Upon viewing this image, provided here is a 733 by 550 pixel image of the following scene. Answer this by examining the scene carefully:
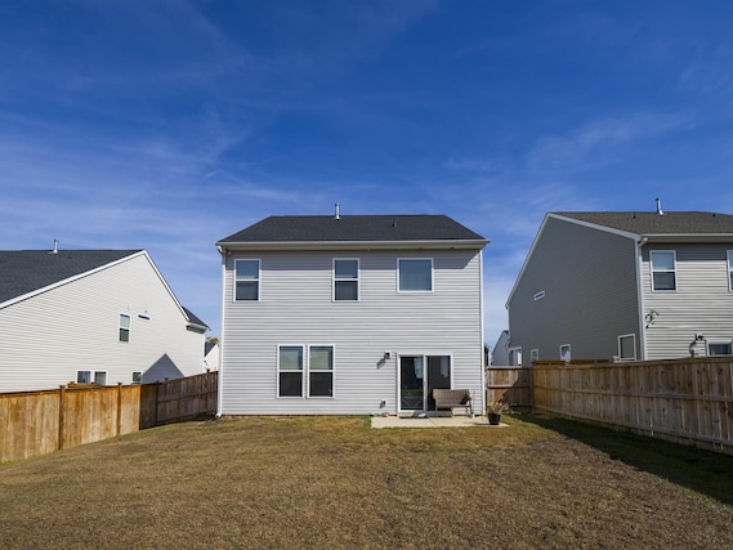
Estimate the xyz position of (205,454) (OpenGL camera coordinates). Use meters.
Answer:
(-3.32, -3.70, -10.79)

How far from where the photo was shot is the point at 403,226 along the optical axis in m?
18.2

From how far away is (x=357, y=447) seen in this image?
11.0 meters

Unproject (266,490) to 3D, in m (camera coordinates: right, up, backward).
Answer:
(-1.46, -3.13, -7.61)

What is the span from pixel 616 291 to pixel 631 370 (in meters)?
6.97

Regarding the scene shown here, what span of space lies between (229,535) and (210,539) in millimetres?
208

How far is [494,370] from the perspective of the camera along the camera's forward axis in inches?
730

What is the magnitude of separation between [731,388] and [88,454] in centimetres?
1277

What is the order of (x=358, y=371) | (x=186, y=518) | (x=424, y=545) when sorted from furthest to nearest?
(x=358, y=371) > (x=186, y=518) > (x=424, y=545)

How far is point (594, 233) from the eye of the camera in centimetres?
1984

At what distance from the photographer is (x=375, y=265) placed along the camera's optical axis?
16974 millimetres

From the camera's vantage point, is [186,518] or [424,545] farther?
[186,518]

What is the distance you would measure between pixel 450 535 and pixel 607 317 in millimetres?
15498

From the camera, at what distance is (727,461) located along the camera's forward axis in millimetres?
8595

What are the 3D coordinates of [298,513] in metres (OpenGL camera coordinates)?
(-0.84, -2.93, -6.44)

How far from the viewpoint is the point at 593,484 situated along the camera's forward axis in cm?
769

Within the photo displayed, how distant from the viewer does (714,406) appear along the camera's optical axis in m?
9.36

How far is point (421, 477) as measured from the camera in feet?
27.2

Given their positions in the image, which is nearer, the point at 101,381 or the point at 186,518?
the point at 186,518

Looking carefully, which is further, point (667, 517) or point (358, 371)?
point (358, 371)

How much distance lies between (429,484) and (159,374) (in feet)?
66.3

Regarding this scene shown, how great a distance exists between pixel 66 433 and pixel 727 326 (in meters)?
19.7

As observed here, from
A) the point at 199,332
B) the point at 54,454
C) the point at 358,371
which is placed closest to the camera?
the point at 54,454
